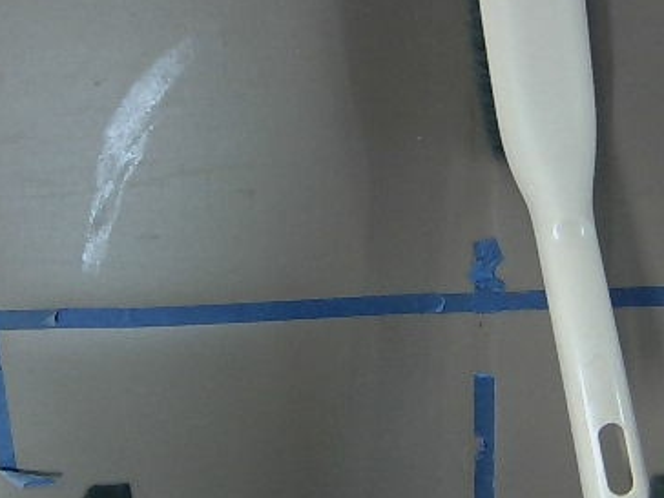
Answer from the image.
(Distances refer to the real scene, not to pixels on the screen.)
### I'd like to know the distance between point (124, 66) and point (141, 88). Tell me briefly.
Around 1.2cm.

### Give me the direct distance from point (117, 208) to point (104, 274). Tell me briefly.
Roughly 3.4cm.

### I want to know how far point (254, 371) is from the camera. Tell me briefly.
Roughly 43.1cm from the viewpoint.

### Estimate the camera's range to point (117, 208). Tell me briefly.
Looks like 40.3cm.

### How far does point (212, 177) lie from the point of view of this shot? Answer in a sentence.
I'd say 39.8cm.

